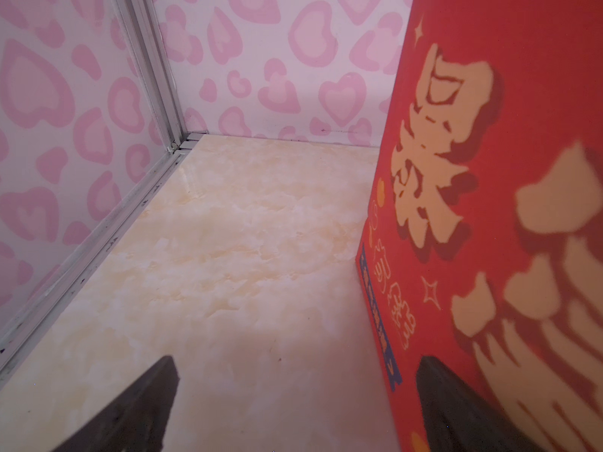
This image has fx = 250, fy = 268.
Q: please estimate depth for the spot at (329,233)
Round it.
A: 0.28 metres
Q: For this image, determine the depth of the spot at (130,275). Round it.
A: 0.24 metres
Q: I want the one farther from the camera, the spot at (343,338) or the spot at (307,118).
A: the spot at (307,118)
Q: How far away does the spot at (454,210) sit from the point where this was shot? Round it.
A: 0.10 metres
Q: For the log: distance between the spot at (433,39) and the spot at (329,233)? Round it.
A: 0.19 metres
Q: For this image, determine the depth of the spot at (196,358). Round it.
A: 0.19 metres
Q: Give me the direct distance from the spot at (130,275) to the spot at (196,358). Round it.
A: 0.11 metres
Q: For this image, determine the depth of the spot at (433,39). Round it.
A: 0.11 metres
